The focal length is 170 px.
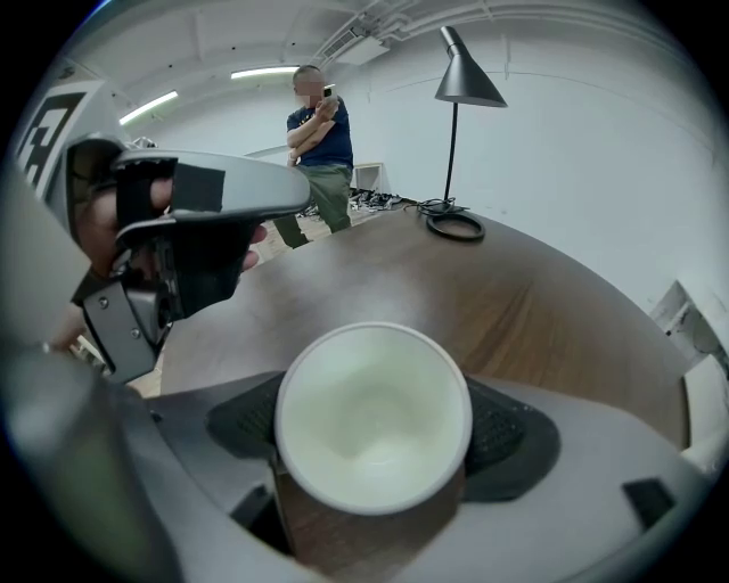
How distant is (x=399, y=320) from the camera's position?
0.200 metres

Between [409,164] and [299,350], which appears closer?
[299,350]

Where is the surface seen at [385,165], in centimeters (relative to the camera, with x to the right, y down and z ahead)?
(23.8, -249.0, 296.1)

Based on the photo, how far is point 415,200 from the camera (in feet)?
9.430

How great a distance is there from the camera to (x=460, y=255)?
0.959 feet

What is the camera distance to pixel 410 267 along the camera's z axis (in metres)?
0.274

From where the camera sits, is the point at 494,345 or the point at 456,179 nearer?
the point at 494,345

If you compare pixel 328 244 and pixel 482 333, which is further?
pixel 328 244

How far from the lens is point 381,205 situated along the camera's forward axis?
9.377ft

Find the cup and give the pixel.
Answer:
[373, 416]

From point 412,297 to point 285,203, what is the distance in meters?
0.185

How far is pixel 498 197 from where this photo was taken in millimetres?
1774

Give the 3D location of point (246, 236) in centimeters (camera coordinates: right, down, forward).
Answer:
(-7.8, -3.3, 8.8)

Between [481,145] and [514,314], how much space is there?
2611mm

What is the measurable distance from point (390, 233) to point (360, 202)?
3.185m

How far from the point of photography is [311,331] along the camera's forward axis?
193mm

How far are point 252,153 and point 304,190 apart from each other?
4877 millimetres

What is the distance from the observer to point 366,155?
318.0 cm
